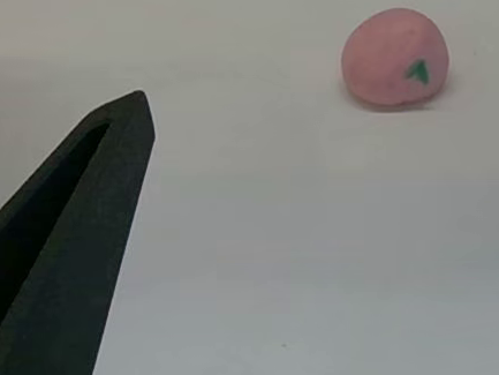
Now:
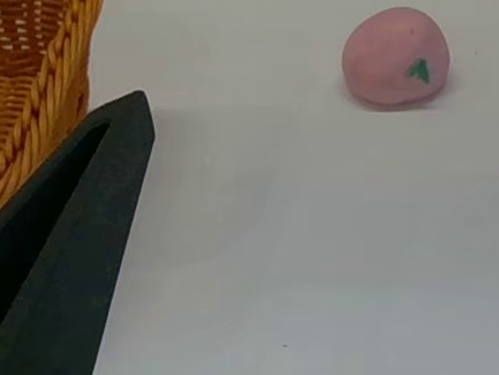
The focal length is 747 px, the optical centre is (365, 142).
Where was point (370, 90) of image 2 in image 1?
[369, 91]
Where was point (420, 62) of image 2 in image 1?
[419, 64]
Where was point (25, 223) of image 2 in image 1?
on the gripper
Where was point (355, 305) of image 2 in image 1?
[353, 305]
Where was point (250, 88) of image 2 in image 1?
[248, 87]
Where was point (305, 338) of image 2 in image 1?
[304, 338]
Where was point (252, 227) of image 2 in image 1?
[251, 227]
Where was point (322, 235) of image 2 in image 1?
[320, 235]
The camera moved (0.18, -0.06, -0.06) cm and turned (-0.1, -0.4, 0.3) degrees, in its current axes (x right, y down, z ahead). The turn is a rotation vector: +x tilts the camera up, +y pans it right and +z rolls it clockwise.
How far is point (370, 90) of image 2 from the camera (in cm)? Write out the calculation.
In image 1: (369, 91)
Lens distortion: small
Corrected for the turn = (369, 91) rotated by (0.1, 0.4, -0.3) degrees = (374, 90)
Shift in x = 374 − 370 = 4 px, too small to triangulate
Depth by eye ≈ 41.8 cm
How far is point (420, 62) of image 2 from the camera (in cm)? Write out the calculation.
In image 1: (419, 64)
Lens distortion: small
Corrected for the turn = (419, 64) rotated by (0.1, 0.4, -0.3) degrees = (424, 62)
Shift in x = 424 − 420 = 4 px, too small to triangulate
Depth by eye ≈ 41.1 cm
